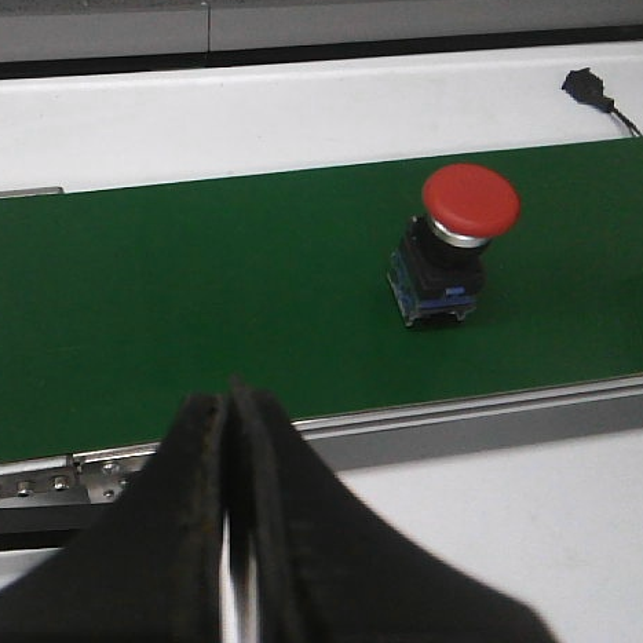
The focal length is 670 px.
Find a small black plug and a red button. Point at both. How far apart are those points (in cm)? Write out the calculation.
Small black plug: pixel (583, 84), depth: about 53.1 cm
Red button: pixel (472, 201), depth: about 27.8 cm
Gap across the image: about 21.5 cm
Depth gap = 53.1 - 27.8 = 25.3 cm
Distance = sqrt(gap across the image^2 + depth gap^2) = sqrt(21.5^2 + 25.3^2) = 33.2 cm
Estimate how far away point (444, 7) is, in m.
0.53
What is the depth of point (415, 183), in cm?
38.1
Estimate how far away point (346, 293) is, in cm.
33.8
